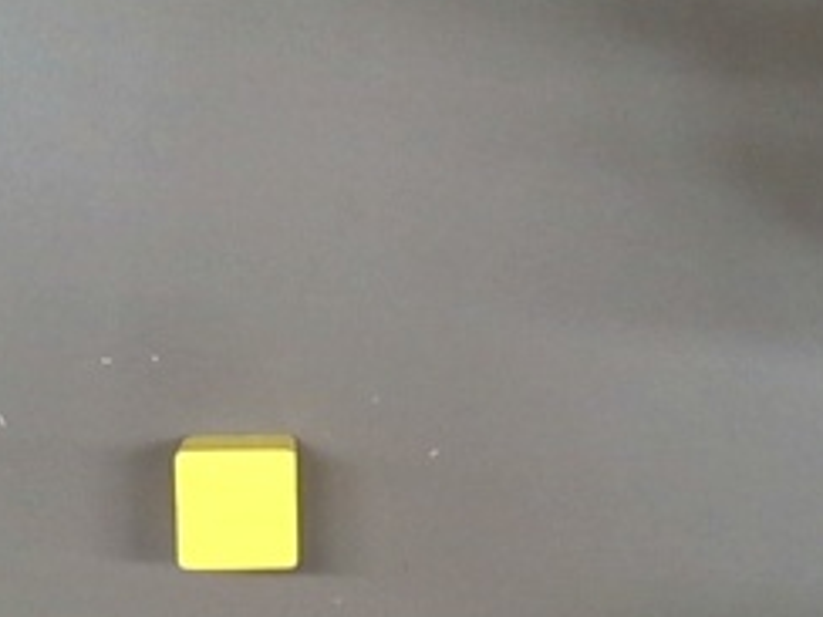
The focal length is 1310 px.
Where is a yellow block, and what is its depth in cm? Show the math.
Pixel: (234, 483)
Edges: (237, 436), (237, 571)
Size in pixels = 571 - 436 = 135 px
Real size ≈ 5.6 cm
Distance = focal length · real size / size in pixels = 1310 · 5.6 / 135 = 54.3 cm
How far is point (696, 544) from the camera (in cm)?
58.6
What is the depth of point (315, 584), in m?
0.589
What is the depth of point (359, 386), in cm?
58.5
